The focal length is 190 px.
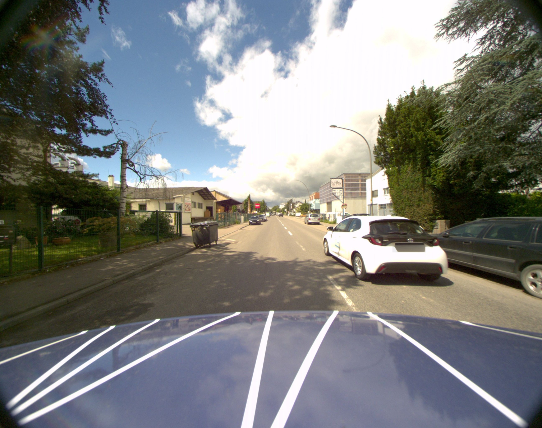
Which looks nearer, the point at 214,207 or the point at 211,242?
the point at 211,242

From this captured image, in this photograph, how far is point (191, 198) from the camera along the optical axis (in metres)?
30.2

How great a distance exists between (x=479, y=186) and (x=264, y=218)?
113 feet

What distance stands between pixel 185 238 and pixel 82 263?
6607mm

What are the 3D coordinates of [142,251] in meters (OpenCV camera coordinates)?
(-5.93, 1.59, 8.68)

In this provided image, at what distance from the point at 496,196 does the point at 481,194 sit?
3.89 ft

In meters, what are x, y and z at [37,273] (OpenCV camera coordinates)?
(-6.07, 1.48, 4.93)

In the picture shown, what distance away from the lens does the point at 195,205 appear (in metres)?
37.7

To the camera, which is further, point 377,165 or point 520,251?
point 377,165

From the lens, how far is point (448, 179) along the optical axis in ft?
29.2

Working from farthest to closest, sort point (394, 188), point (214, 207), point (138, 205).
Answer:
1. point (214, 207)
2. point (138, 205)
3. point (394, 188)

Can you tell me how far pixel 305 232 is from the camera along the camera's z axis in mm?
16349

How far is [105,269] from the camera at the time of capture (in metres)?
5.82

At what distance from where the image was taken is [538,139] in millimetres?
5899

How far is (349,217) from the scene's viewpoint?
25721 millimetres

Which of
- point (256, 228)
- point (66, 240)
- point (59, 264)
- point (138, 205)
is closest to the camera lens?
point (59, 264)

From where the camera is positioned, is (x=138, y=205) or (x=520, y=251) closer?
(x=520, y=251)

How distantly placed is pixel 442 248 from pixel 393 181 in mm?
11344

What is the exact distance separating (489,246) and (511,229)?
496 millimetres

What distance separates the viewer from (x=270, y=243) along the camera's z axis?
10790 mm

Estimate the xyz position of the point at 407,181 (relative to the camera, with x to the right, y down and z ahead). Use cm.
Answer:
(808, -207, 1134)

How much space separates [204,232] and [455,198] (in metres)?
12.8

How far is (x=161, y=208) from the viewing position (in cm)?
2562
